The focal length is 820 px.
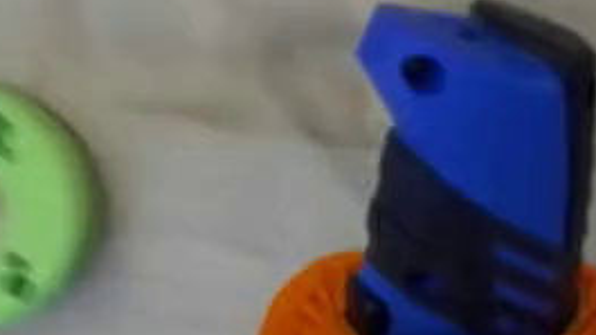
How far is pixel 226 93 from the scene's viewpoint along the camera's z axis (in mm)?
328

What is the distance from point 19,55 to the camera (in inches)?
13.21

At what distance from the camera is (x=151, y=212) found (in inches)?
13.27

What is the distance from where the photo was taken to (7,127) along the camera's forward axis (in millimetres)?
323

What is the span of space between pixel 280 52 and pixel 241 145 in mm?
38

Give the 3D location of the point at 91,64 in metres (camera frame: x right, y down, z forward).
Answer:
(-0.075, -0.038, 0.333)

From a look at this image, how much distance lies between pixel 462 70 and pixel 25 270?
221mm

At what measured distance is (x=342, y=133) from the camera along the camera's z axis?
32.4 cm

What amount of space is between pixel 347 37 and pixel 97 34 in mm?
92

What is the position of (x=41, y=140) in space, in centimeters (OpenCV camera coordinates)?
(-8.8, -0.9, 31.7)

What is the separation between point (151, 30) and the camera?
1.077ft

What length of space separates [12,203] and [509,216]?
21.8cm

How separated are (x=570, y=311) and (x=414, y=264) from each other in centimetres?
3.3

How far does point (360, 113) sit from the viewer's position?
32.3 centimetres

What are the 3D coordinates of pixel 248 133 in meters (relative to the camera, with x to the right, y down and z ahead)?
(-0.018, -0.013, 0.329)

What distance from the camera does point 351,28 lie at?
31.9cm

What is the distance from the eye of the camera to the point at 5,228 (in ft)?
1.06

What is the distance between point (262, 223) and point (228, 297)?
0.03m
